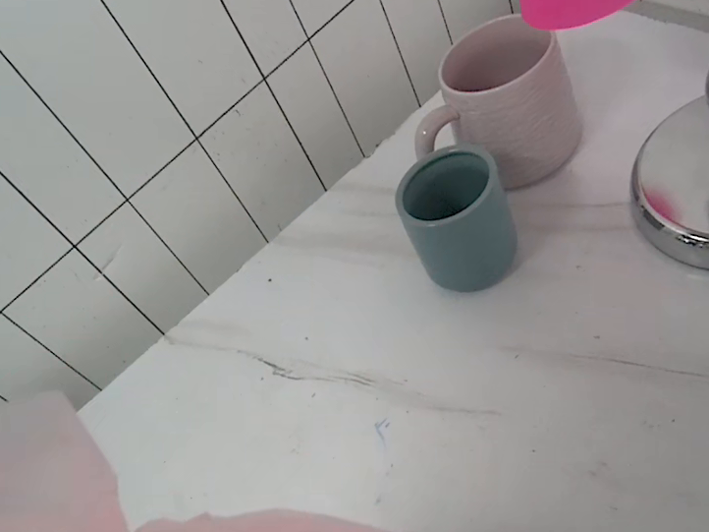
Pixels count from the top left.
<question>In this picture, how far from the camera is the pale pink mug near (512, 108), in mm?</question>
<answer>I'd estimate 482 millimetres.</answer>
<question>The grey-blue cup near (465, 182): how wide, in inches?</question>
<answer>About 2.8 inches across.</answer>
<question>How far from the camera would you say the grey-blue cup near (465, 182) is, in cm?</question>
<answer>About 48.5 centimetres from the camera.</answer>
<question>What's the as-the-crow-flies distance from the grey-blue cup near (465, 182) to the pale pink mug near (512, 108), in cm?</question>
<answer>approx 6.0 centimetres</answer>
